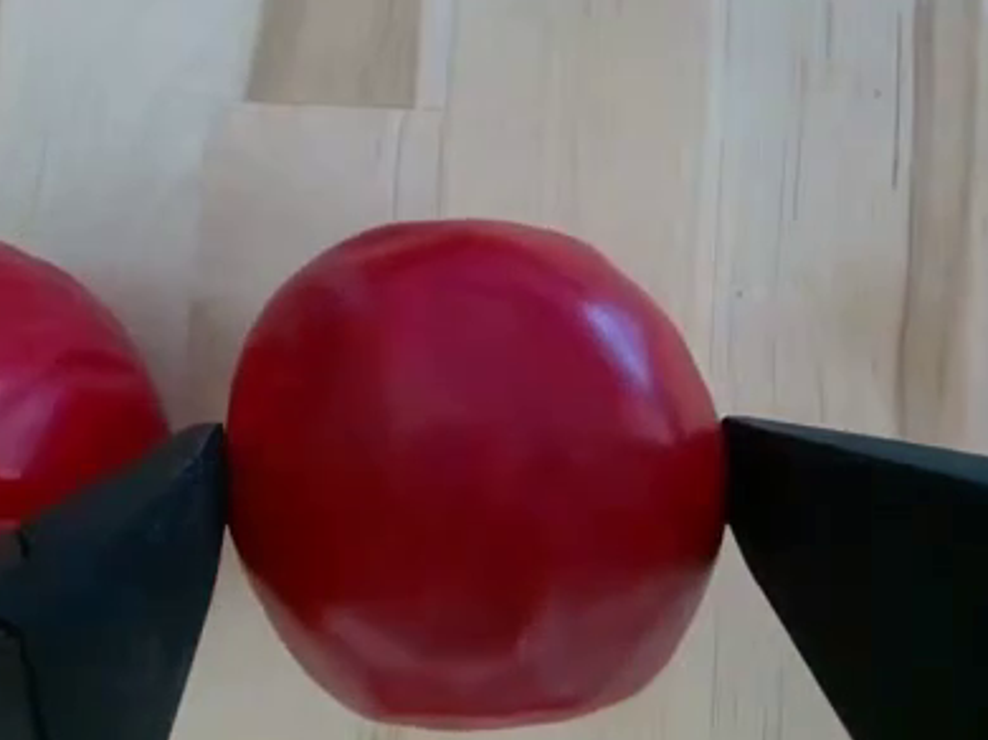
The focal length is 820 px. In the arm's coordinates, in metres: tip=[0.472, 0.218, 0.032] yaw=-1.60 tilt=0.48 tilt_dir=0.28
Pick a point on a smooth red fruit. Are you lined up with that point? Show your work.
Smooth red fruit: pixel (272, 452)
Spot straight below the gripper: (475, 453)
Error right in the image ≈ -0.023 m
Error up in the image ≈ 0.001 m
Image right, in the arm's axes = (cos(yaw), sin(yaw)) = (cos(-1.60), sin(-1.60)) = (-0.029, -1.000)
Image up, in the arm's axes = (-sin(yaw), cos(yaw)) = (1.000, -0.029)
Move = error right * image right + error up * image up = -0.023 * (-0.029, -1.000) + 0.001 * (1.000, -0.029) = (0.002, 0.023) m
Target = tip + move = (0.472, 0.218) + (0.002, 0.023) = (0.474, 0.241) m
Length of the move = sqrt(0.002^2 + 0.023^2) = 0.023 m
Lined up (within 0.02 m)? 0.023 >= 0.02, so no
